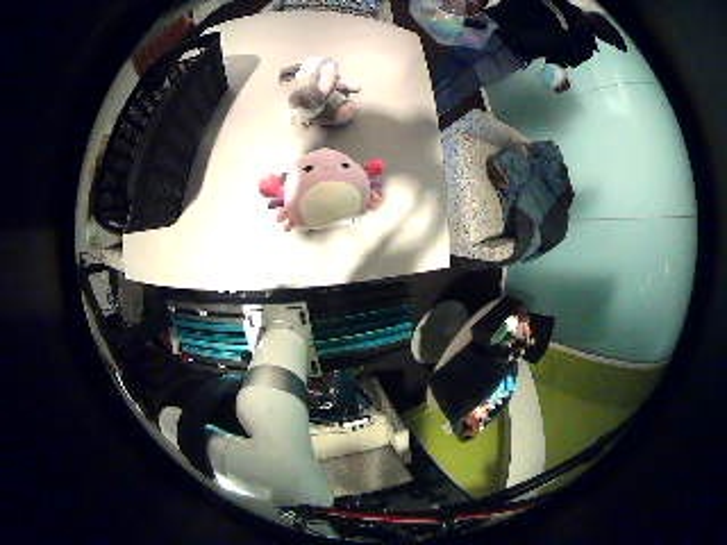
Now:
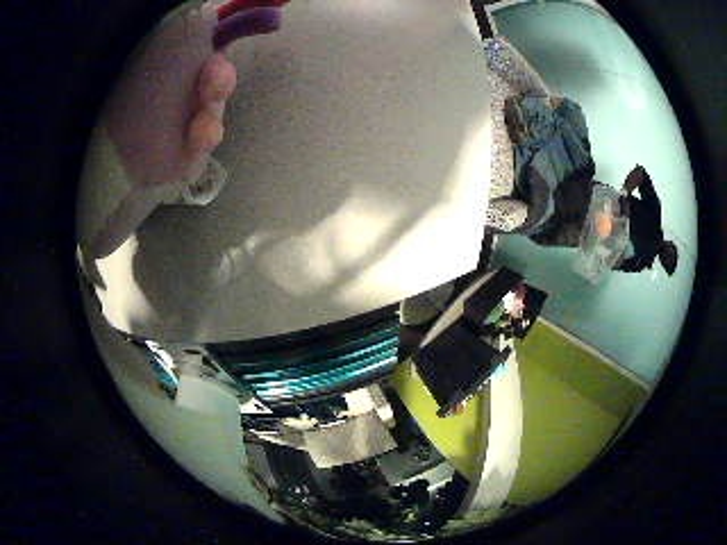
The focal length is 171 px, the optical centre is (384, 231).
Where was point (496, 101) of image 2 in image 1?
[477, 160]
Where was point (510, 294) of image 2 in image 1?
[512, 317]
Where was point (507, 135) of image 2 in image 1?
[492, 185]
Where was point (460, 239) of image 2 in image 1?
[435, 249]
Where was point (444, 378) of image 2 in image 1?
[457, 392]
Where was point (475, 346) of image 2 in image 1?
[484, 362]
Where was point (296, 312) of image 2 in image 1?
[372, 270]
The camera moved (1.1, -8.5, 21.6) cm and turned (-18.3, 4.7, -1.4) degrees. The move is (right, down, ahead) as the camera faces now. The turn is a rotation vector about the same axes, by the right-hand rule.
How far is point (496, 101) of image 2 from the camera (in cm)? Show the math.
Same point in image 1: (477, 160)
Lens distortion: too large to triangulate
Depth ≈ 55.0 cm
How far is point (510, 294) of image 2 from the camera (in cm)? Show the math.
Same point in image 1: (512, 317)
Lens distortion: too large to triangulate
Depth ≈ 70.9 cm
